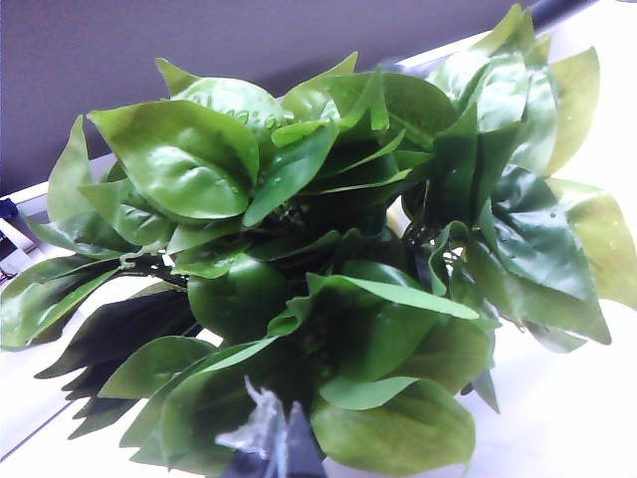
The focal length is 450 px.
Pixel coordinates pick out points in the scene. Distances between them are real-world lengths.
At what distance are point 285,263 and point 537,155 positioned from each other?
11.4 cm

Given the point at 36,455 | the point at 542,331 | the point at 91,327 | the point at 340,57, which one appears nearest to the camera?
the point at 542,331

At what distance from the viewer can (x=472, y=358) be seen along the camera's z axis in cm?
16.4

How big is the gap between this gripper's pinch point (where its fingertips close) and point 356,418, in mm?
76

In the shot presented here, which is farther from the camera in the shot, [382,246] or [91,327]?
[91,327]

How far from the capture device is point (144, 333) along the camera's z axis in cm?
23.5

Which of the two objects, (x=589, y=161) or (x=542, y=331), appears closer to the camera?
(x=542, y=331)

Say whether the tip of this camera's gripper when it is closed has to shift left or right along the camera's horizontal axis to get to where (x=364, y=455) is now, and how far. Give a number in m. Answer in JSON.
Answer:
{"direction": "right", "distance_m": 0.023}

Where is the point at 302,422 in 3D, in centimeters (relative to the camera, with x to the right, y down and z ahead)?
(-0.5, 3.5, 8.7)

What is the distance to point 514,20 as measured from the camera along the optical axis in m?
0.20

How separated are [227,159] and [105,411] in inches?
5.35

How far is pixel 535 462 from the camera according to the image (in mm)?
335

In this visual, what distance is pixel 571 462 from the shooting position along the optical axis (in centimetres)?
33.2

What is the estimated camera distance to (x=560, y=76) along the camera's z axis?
0.20 meters

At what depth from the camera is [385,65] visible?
649 millimetres

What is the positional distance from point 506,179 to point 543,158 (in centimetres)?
1.6

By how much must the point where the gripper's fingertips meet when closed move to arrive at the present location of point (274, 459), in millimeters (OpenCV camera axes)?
(-1, 3, -10)

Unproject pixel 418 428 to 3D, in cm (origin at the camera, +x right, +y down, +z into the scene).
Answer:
(3.3, 6.7, 16.1)

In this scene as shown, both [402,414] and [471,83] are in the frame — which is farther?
[471,83]

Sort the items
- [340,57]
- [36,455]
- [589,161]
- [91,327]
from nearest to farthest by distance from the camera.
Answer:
[91,327] → [36,455] → [589,161] → [340,57]

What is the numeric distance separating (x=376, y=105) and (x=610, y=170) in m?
0.45

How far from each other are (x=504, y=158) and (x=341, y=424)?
4.62 inches

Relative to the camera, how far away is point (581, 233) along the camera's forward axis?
0.19 meters

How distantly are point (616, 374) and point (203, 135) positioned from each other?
368 mm

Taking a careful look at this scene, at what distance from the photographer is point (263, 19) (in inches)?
21.12

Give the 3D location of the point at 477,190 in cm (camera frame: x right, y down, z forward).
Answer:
(6.2, -2.0, 18.7)

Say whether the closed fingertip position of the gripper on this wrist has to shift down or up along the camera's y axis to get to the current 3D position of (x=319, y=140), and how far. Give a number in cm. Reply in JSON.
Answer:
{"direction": "up", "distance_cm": 7.6}
